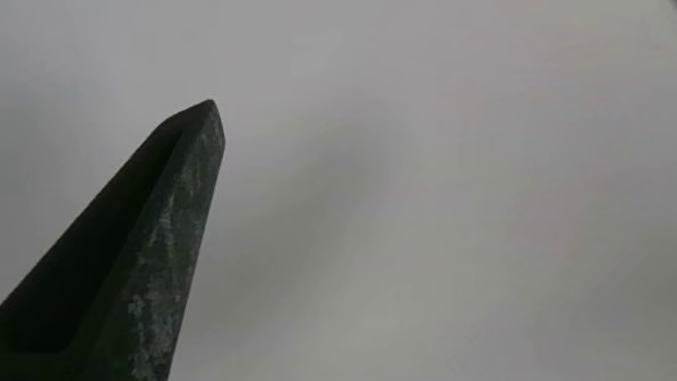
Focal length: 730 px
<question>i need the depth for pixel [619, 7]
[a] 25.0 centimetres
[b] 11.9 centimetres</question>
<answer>a</answer>
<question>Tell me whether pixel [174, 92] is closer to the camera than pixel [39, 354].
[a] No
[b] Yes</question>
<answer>a</answer>
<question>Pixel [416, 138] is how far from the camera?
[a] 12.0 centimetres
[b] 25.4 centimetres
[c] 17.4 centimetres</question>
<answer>b</answer>
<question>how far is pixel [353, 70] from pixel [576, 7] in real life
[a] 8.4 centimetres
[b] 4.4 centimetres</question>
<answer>a</answer>
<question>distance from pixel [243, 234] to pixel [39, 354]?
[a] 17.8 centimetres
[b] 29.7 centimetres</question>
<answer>a</answer>
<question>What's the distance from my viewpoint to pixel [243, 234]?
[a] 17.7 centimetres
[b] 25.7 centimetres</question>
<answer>b</answer>
